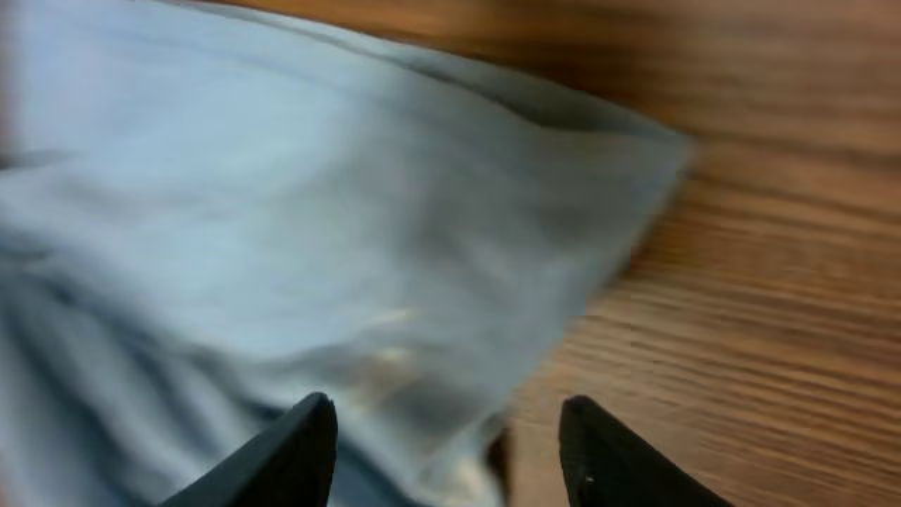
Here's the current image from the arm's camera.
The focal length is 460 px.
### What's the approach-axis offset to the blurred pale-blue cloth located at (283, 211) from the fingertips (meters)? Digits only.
0.060

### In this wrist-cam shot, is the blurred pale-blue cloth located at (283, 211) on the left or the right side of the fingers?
left

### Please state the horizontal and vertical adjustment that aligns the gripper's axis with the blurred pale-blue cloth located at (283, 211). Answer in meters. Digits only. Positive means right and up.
[-0.050, 0.024]

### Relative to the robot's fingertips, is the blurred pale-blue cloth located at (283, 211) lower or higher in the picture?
higher

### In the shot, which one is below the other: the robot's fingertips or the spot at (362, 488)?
the spot at (362, 488)

